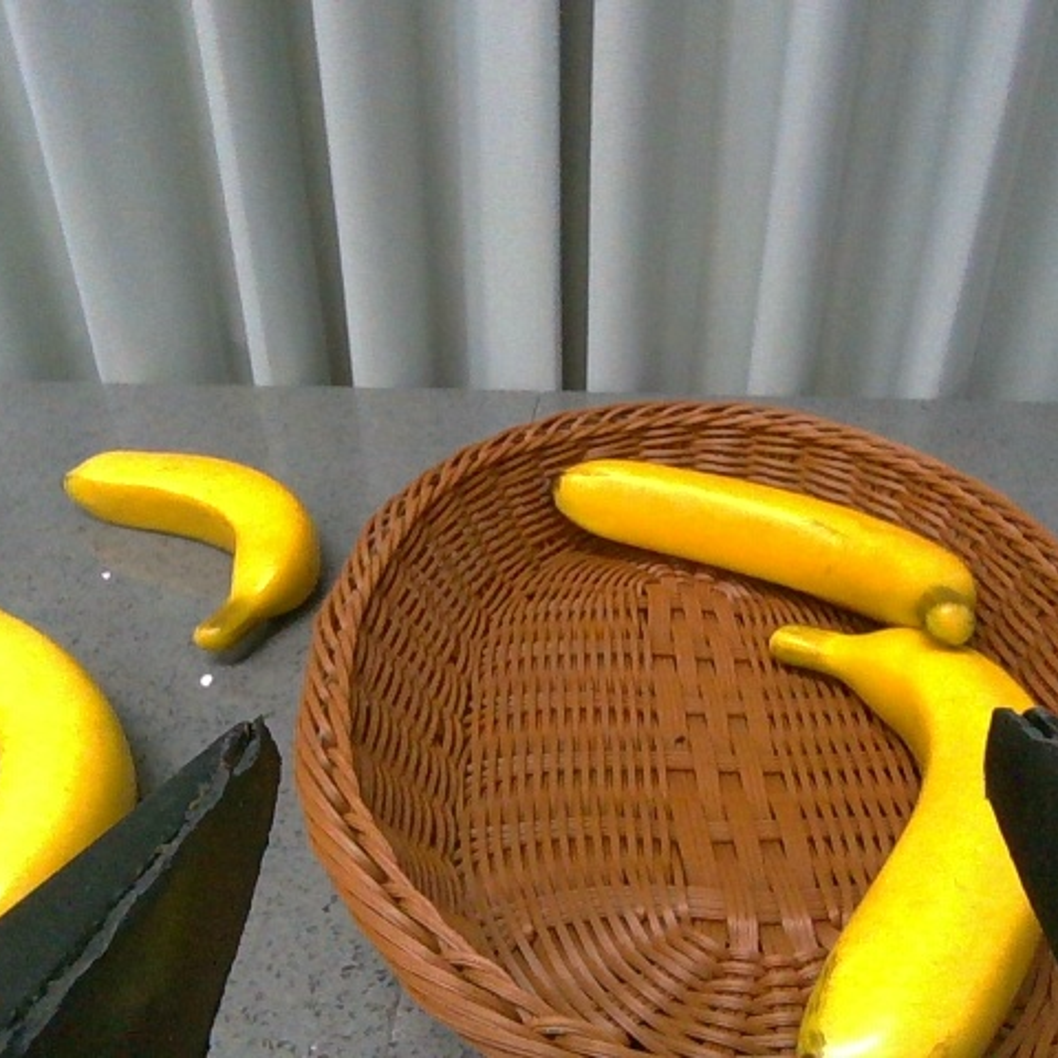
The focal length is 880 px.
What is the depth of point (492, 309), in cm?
64.0
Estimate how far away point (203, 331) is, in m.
0.68
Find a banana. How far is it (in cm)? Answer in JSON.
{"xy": [845, 556], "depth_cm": 35.2}
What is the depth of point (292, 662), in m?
0.37
